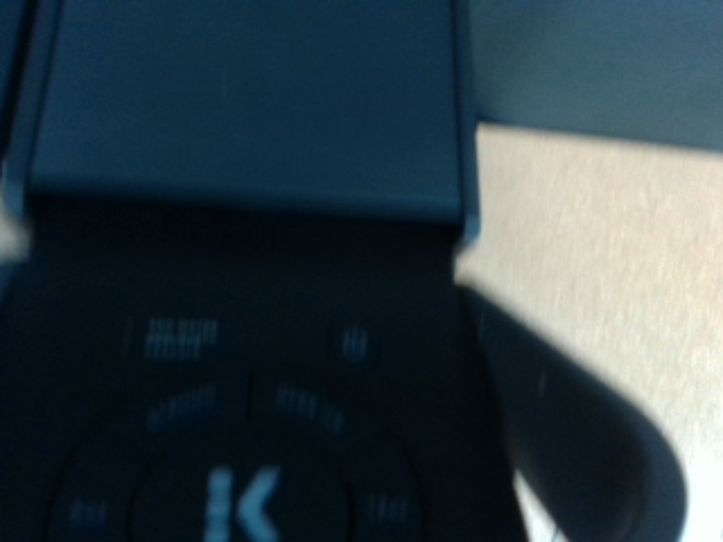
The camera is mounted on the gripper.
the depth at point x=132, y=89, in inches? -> Point x=132, y=89 sits about 7.0 inches away.
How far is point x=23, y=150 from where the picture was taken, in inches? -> About 6.7 inches.
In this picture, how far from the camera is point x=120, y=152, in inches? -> That's 6.8 inches.
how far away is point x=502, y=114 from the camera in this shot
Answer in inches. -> 21.5 inches.
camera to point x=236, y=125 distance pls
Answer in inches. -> It's roughly 7.1 inches from the lens.
